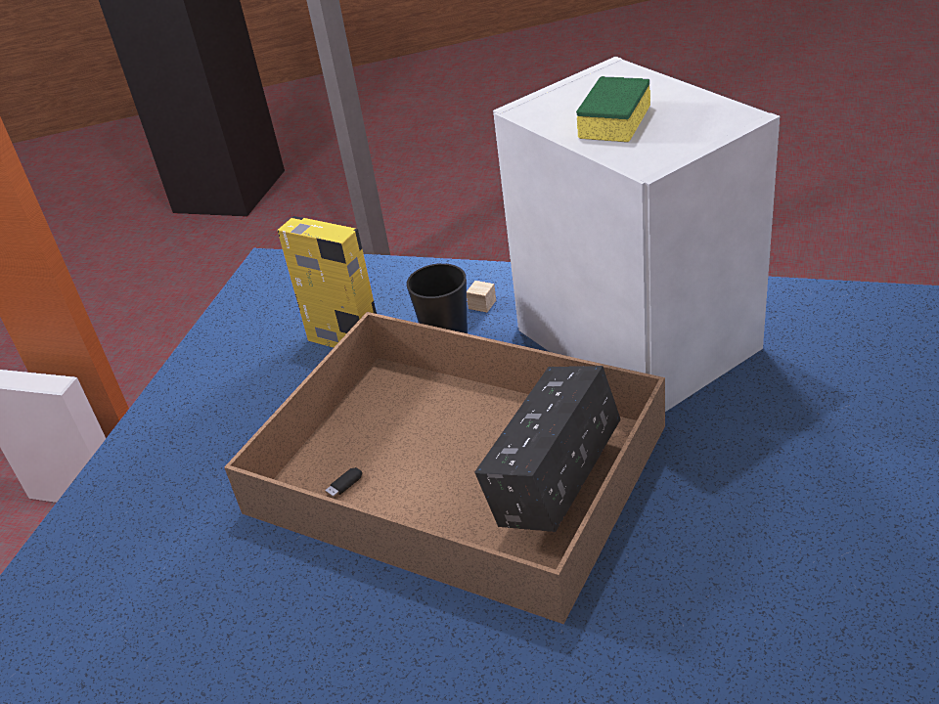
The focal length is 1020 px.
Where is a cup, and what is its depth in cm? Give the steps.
Position in the image: (442, 306)
Edges: (411, 299), (466, 297)
Apparent size = sqrt((466 - 411)^2 + (299 - 297)^2) = 55 px
True size: about 6.9 cm
Distance from the camera = focal length * true size / apparent size = 1020 * 6.9 / 55 = 128.0 cm
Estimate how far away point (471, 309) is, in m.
1.418
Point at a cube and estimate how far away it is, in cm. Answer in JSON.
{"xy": [480, 296], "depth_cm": 139.6}
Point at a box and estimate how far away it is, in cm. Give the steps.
Position in the image: (327, 277)
Edges: (314, 220), (346, 332)
Apparent size = sqrt((346 - 314)^2 + (332 - 220)^2) = 116 px
True size: about 15.6 cm
Distance from the camera = focal length * true size / apparent size = 1020 * 15.6 / 116 = 137.2 cm
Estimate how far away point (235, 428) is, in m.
1.282
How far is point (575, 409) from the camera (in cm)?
106.6
